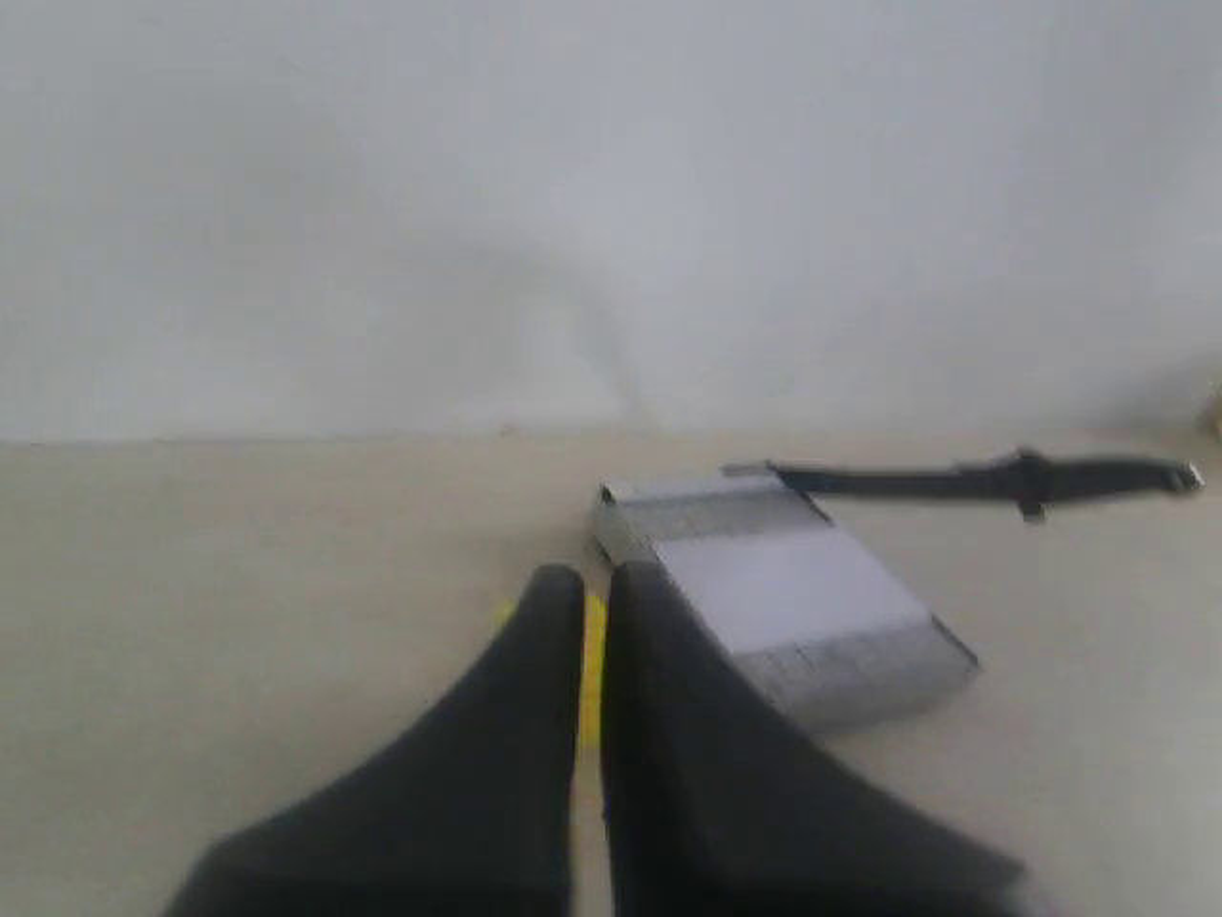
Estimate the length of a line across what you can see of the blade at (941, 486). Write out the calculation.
Real size ≈ 27.7 cm
Edge pixels: (785, 486), (1201, 486)
Apparent size = 1201 - 785 = 416 px
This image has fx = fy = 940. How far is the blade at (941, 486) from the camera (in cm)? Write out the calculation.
Depth = focal length · real size / apparent size = 940 · 27.7 / 416 = 62.6 cm
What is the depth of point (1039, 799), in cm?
55.5
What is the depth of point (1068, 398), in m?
1.090
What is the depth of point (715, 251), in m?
0.779
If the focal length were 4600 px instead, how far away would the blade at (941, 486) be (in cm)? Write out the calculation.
Depth = focal length · real size / apparent size = 4600 · 27.7 / 416 = 306.3 cm
